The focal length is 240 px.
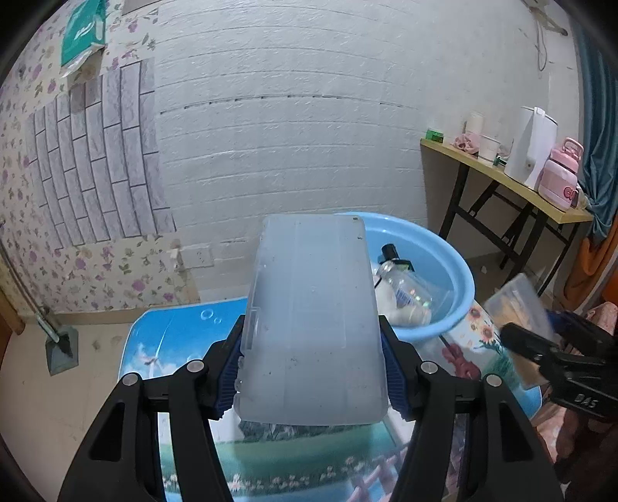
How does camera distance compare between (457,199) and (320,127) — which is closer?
(320,127)

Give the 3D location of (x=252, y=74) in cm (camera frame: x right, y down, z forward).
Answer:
(-15.7, -50.4, 49.1)

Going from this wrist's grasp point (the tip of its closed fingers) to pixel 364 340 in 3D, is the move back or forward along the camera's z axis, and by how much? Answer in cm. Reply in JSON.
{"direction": "back", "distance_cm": 3.5}

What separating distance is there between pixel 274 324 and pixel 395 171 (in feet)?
2.751

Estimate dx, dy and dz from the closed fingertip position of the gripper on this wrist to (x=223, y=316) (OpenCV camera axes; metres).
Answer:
(-0.125, 0.050, 0.191)

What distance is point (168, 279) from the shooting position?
32.12 inches

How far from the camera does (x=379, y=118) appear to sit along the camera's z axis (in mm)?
651

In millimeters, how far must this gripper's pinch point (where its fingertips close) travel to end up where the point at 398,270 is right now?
178

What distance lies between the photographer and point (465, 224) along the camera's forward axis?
1063 millimetres

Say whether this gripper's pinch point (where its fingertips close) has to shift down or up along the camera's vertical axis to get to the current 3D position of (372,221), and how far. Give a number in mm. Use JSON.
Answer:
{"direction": "up", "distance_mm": 96}

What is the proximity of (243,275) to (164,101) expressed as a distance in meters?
0.684

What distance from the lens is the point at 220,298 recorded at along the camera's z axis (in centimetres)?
94.1

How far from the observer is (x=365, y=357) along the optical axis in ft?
0.300

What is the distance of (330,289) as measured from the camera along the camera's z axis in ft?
0.352

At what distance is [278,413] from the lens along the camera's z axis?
2.98 inches

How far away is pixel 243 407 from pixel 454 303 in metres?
0.264

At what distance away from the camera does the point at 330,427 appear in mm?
203

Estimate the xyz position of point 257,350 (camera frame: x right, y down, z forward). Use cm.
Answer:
(-2.1, 3.7, 8.8)

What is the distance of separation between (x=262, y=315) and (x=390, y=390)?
62 millimetres

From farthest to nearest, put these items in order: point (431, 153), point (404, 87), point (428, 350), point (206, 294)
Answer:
point (206, 294), point (431, 153), point (404, 87), point (428, 350)

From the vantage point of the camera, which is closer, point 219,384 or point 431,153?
point 219,384

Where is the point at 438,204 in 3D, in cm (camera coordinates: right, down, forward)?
(57.5, -24.1, 92.5)

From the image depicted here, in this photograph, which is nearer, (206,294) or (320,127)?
(320,127)

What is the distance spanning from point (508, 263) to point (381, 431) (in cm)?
181.6

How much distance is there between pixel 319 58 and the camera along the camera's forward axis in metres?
0.498

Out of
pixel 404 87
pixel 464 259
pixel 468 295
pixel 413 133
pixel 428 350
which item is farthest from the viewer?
pixel 464 259

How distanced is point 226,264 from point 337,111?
655 millimetres
